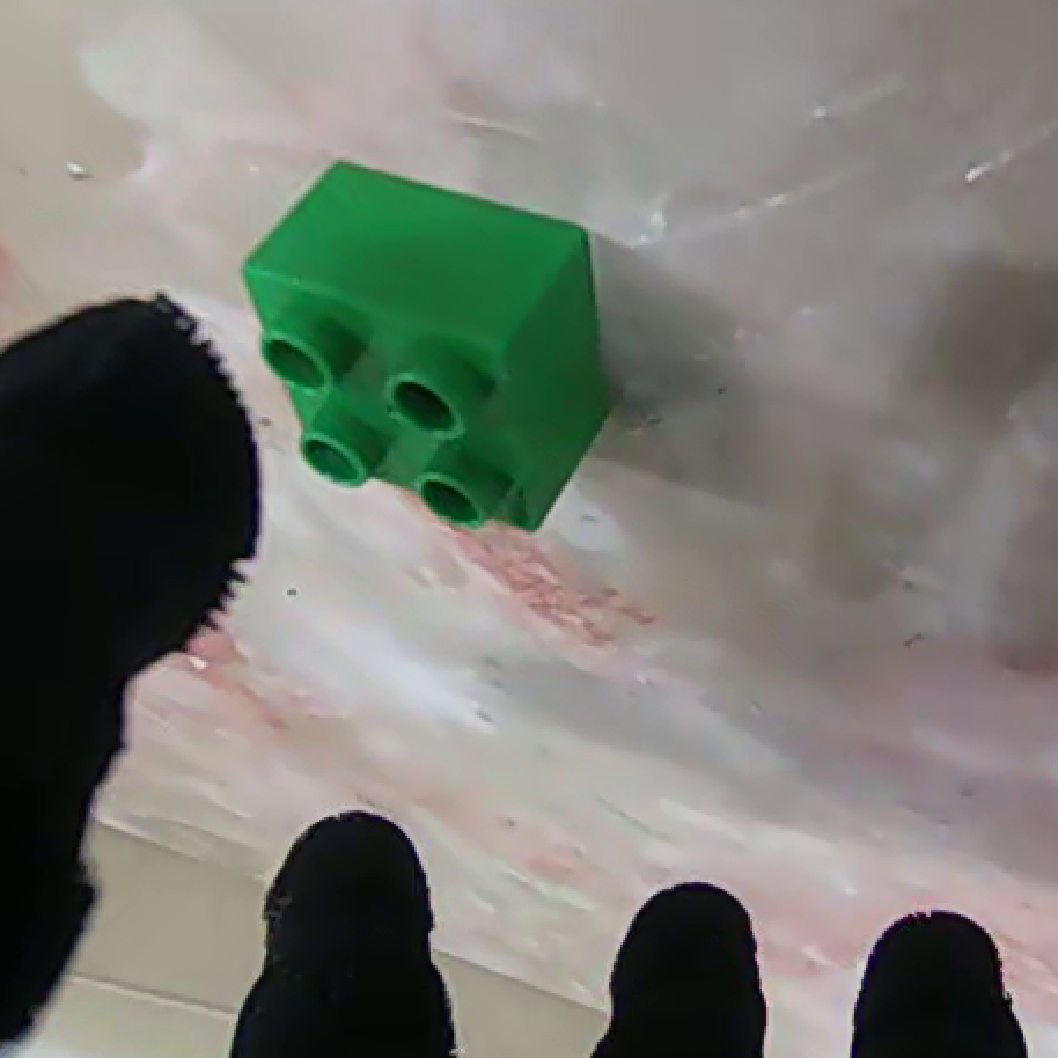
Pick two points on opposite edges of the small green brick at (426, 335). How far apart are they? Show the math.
Real size ≈ 3.4 cm
Edge pixels: (387, 482), (464, 196)
Size in pixels = sqrt((464 - 387)^2 + (482 - 196)^2) = 296 px
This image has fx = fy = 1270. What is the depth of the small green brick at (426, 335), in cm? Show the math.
Distance = focal length * real size / size in pixels = 1270 * 3.4 / 296 = 14.6 cm
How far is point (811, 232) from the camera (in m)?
0.128
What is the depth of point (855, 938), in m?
0.272
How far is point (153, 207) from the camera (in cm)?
17.0
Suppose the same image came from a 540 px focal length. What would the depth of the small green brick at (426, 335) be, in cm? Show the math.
Distance = focal length * real size / size in pixels = 540 * 3.4 / 296 = 6.2 cm
